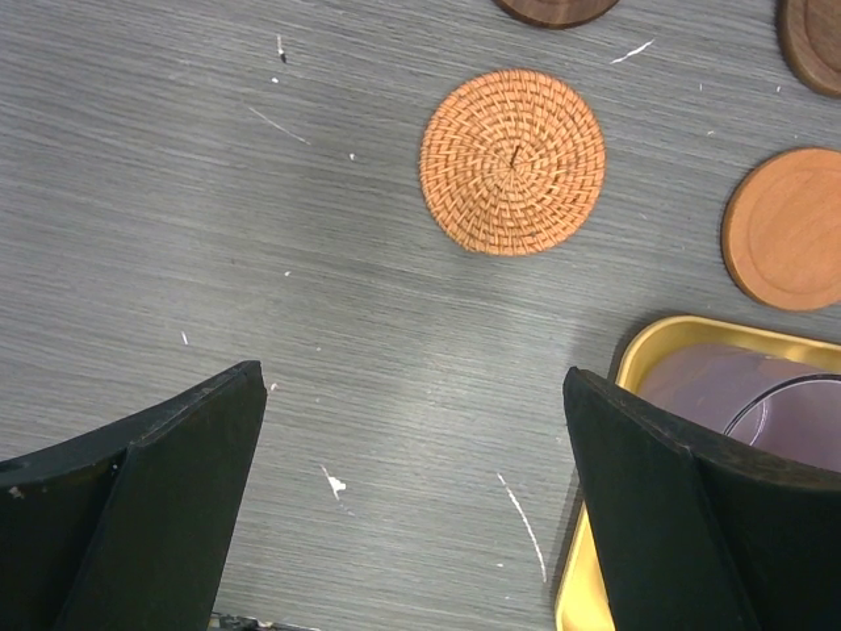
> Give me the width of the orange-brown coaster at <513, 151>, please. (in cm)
9.8 cm.
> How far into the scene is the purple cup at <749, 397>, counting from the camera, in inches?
8.4 in.
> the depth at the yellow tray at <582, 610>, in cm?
31.8 cm.
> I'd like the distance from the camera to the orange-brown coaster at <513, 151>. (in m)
0.273 m.
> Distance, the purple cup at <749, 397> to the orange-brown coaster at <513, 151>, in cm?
16.2 cm.
